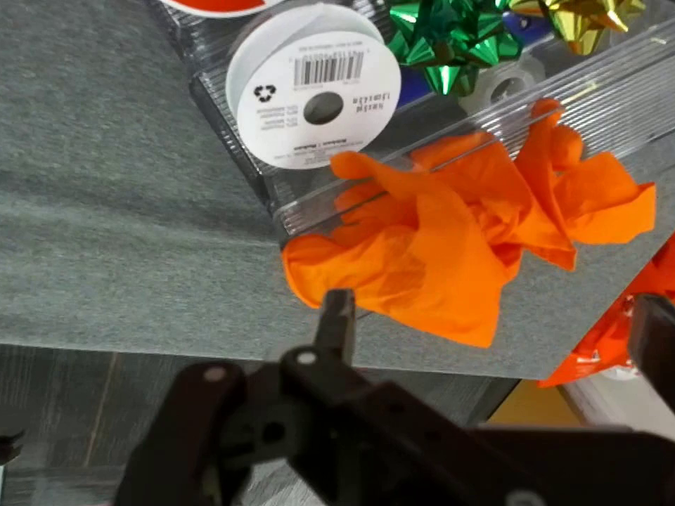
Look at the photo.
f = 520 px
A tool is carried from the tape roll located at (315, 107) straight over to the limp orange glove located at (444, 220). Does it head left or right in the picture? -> right
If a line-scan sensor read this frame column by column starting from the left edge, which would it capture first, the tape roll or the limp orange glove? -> the tape roll
